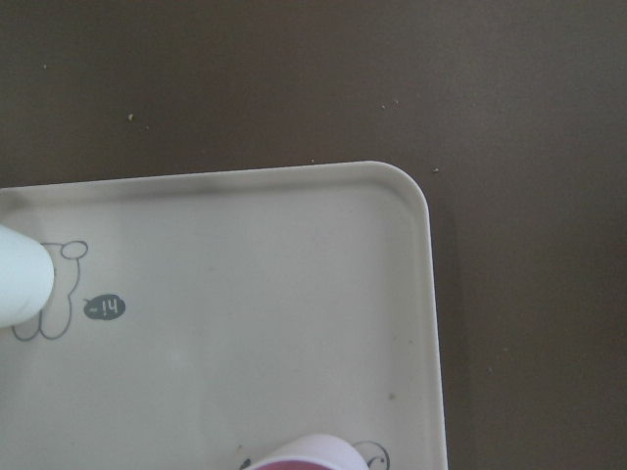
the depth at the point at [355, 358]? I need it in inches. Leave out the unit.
10.3
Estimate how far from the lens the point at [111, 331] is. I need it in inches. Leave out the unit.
11.2
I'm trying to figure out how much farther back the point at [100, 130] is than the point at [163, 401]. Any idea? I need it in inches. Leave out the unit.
1.6
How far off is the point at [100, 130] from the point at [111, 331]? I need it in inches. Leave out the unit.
5.4
